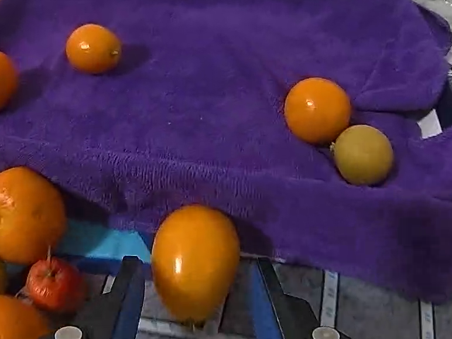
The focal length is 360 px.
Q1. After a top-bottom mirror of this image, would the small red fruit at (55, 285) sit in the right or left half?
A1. Left.

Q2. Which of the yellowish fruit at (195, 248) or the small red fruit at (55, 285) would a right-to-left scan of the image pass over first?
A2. The yellowish fruit.

